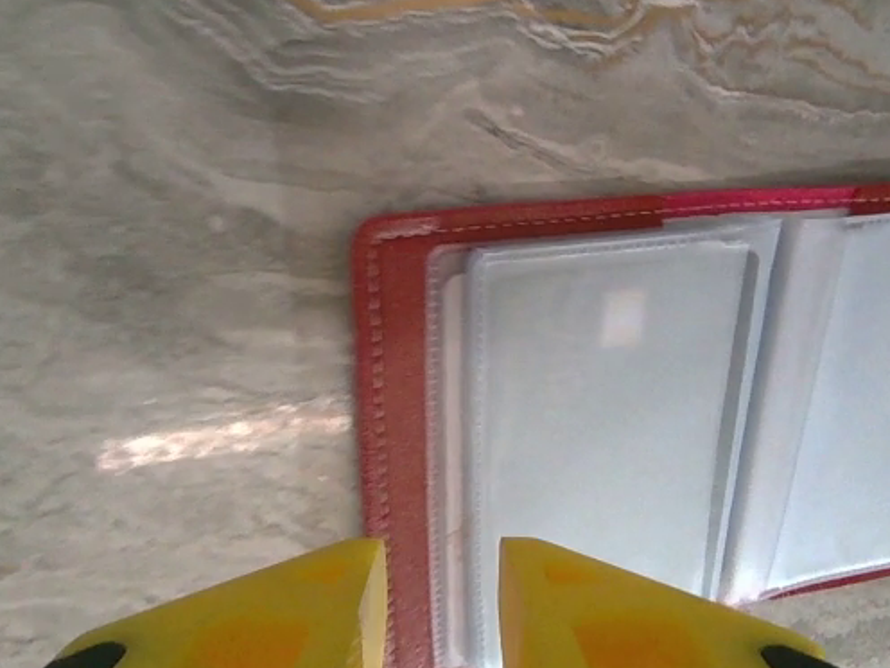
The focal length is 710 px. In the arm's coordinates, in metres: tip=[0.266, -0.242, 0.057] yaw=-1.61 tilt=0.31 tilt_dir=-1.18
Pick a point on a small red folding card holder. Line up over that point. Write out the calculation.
Small red folding card holder: at (397, 419)
Going straight down, the gripper lands at: (383, 441)
Error right in the picture: about 0.003 m
Error up in the picture: about 0.004 m
Picture right, in the arm's axes = (cos(yaw), sin(yaw)) = (cos(-1.61), sin(-1.61)) = (-0.039, -0.999)
Picture up, in the arm's axes = (-sin(yaw), cos(yaw)) = (0.999, -0.039)
Move = error right * picture right + error up * picture up = 0.003 * (-0.039, -0.999) + 0.004 * (0.999, -0.039) = (0.004, -0.003) m
New position = tip + move = (0.266, -0.242) + (0.004, -0.003) = (0.270, -0.245) m
Length of the move = sqrt(0.004^2 + (-0.003)^2) = 0.005 m
Lined up already (within 0.02 m)? 0.005 < 0.02, so yes
